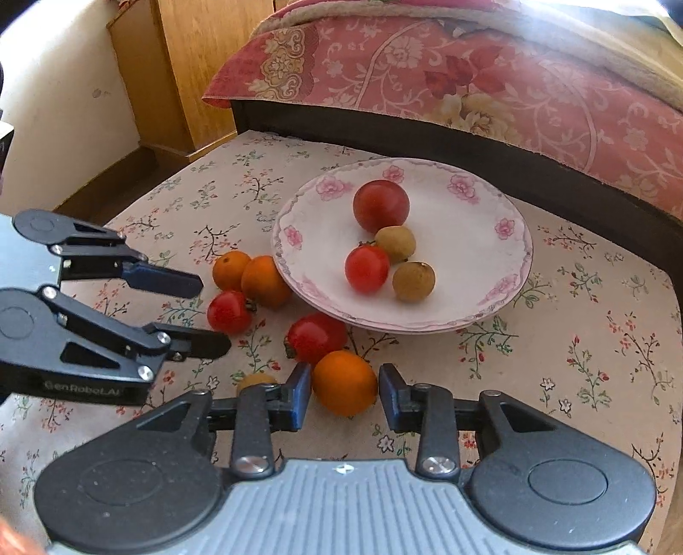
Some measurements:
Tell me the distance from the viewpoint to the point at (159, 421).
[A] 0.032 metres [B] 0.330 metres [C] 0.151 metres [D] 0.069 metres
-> [D]
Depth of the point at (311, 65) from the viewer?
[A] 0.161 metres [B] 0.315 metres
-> [B]
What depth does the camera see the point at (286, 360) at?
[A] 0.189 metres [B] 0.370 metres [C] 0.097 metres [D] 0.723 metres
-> [A]
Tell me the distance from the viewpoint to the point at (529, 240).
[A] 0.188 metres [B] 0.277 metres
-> [A]
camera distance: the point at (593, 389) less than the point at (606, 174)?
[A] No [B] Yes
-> [B]
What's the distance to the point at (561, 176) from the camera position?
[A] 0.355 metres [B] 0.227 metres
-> [B]
